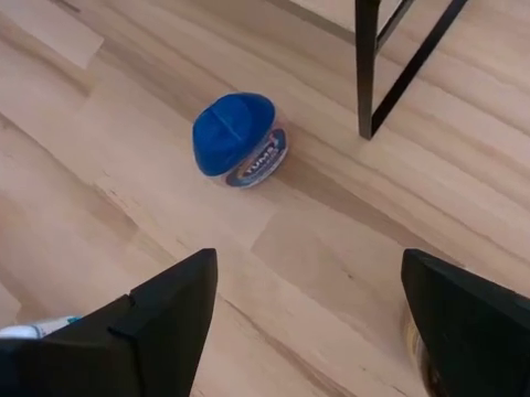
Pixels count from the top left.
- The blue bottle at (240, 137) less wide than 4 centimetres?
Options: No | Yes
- No
